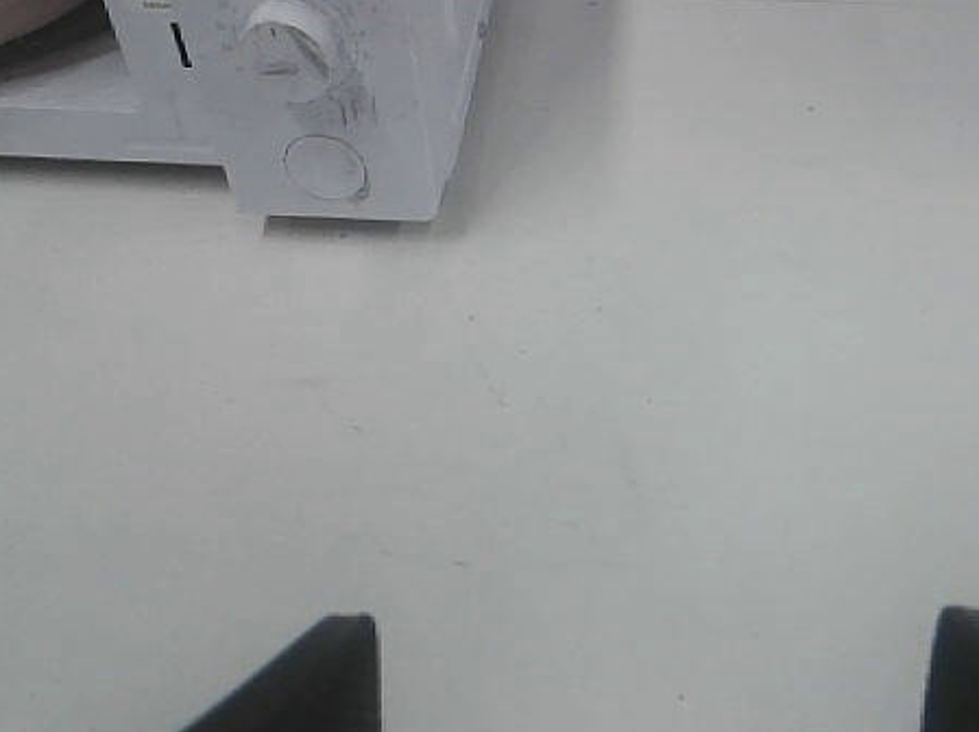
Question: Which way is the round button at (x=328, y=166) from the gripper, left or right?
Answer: left

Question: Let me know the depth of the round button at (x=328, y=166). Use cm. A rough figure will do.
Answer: 49

